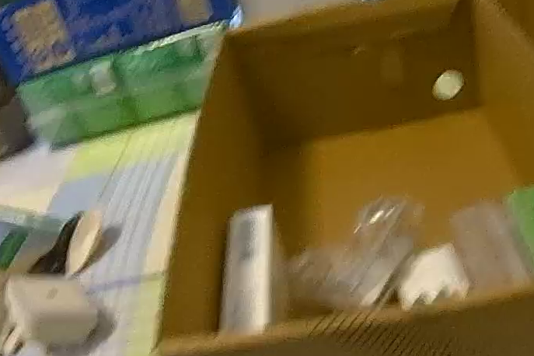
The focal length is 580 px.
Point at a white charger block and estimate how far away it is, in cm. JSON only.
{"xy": [53, 308], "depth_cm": 38.5}
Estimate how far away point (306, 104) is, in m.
0.504
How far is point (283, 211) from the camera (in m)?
0.471
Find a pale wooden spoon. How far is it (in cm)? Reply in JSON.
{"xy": [86, 239], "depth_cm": 48.5}
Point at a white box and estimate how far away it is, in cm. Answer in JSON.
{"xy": [249, 270], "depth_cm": 32.1}
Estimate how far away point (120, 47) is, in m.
0.570
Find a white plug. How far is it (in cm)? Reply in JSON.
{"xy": [436, 277], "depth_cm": 35.1}
